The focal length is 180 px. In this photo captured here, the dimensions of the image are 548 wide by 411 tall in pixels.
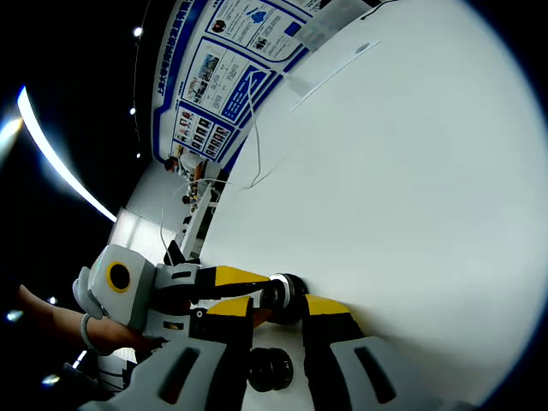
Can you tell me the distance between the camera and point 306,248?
15.2 centimetres

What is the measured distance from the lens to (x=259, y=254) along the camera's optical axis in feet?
0.719

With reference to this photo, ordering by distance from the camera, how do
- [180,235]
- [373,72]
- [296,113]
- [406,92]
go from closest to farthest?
[406,92], [373,72], [296,113], [180,235]

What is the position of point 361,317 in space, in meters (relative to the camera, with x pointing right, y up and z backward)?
(0.048, -0.060, -0.082)

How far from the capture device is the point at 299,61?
1.477 meters

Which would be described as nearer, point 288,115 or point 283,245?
point 283,245

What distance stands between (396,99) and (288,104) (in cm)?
41.6

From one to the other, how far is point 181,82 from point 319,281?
2.911 metres

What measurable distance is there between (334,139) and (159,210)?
4611 mm

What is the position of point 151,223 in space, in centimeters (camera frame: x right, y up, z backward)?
(-302.9, -27.8, -358.2)

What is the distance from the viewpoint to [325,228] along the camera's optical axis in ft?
0.470

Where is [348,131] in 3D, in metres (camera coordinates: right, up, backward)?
(0.076, 0.086, -0.170)

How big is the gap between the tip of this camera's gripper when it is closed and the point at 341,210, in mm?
79

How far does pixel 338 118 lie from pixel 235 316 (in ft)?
0.753

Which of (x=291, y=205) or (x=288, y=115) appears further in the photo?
(x=288, y=115)

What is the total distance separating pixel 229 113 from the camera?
2.352 metres

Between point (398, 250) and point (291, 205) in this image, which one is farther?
point (291, 205)

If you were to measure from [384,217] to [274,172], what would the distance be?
0.224m

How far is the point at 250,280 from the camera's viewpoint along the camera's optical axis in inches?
5.22

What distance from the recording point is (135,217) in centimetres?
341.8

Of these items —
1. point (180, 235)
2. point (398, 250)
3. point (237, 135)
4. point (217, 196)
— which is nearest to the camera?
point (398, 250)

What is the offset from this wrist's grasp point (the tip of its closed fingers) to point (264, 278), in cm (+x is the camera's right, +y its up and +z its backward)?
(-1.4, 0.9, -0.9)

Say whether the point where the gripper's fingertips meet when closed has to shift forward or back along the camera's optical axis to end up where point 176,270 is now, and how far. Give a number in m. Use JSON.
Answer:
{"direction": "forward", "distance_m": 0.023}

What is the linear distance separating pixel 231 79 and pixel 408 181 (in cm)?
246.0

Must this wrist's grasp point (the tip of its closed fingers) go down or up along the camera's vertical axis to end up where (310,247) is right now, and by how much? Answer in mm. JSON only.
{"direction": "up", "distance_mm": 31}

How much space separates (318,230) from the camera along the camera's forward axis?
0.150 meters

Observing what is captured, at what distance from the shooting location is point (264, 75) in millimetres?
1722
